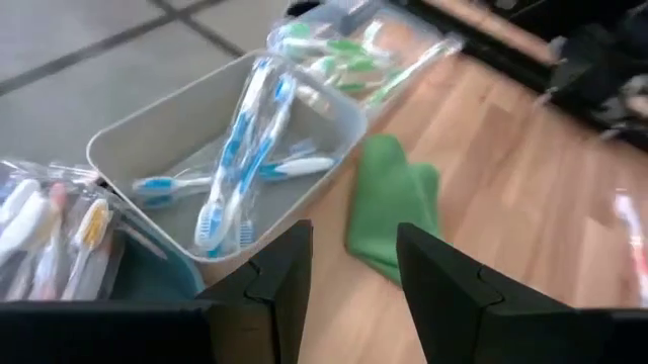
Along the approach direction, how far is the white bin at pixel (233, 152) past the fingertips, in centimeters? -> Roughly 17 centimeters ahead of the tips.
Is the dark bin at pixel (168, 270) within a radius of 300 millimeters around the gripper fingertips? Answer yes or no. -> yes
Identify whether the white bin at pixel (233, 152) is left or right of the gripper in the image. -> Should be left.
